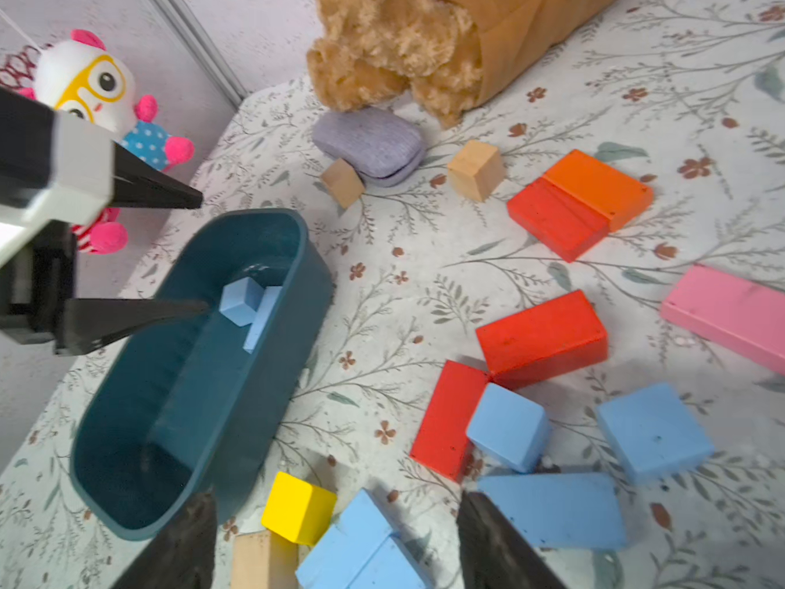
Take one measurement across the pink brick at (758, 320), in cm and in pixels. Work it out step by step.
Real size ≈ 3.2 cm
Endpoints: (743, 356), (773, 289)
Size in the image = √((773 − 743)² + (356 − 289)²) = 73 px
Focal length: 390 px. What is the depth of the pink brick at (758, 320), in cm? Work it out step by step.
Distance = focal length × real size / size in the image = 390 × 3.2 / 73 = 17.1 cm
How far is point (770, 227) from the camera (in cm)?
20.7
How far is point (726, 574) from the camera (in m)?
0.157
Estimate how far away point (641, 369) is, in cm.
20.5
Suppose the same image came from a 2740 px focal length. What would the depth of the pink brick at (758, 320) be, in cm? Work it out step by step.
Distance = focal length × real size / size in the image = 2740 × 3.2 / 73 = 120.1 cm
